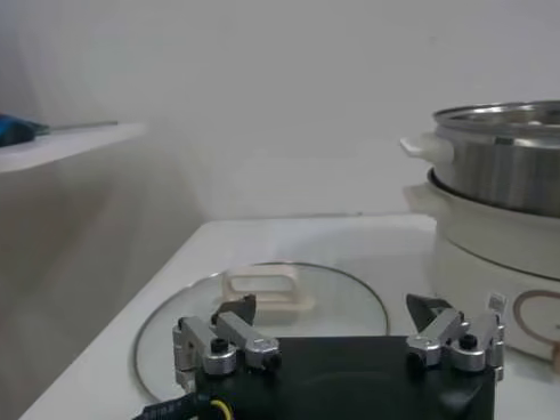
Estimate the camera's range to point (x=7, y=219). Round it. 85 centimetres.
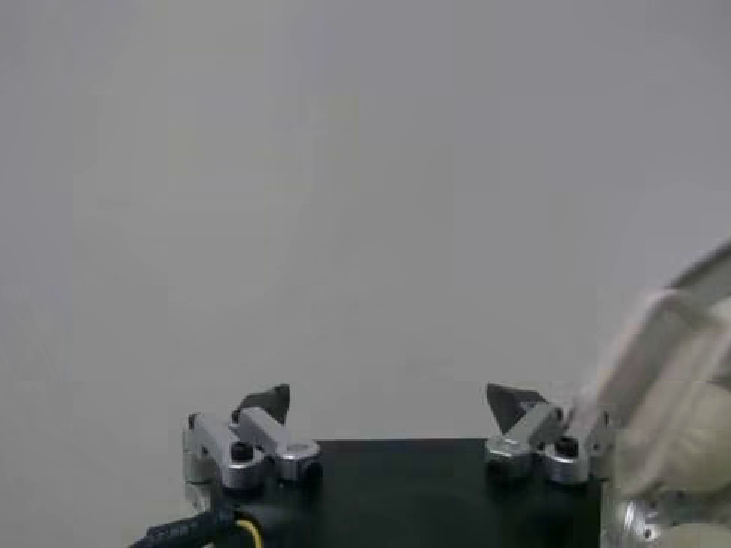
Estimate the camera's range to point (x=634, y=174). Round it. 60 centimetres.
